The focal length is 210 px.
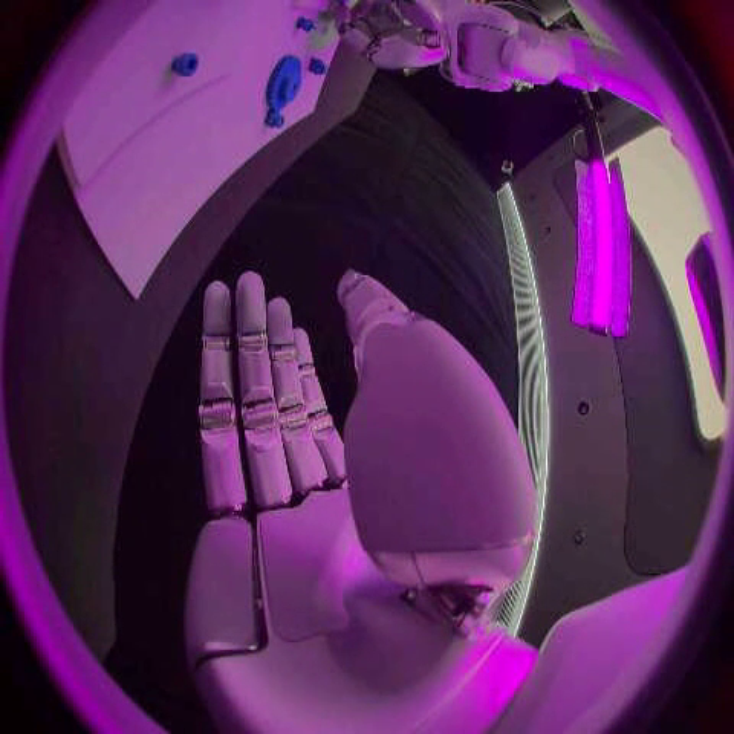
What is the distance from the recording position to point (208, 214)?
18.4 centimetres

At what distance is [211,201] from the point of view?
17.4 cm
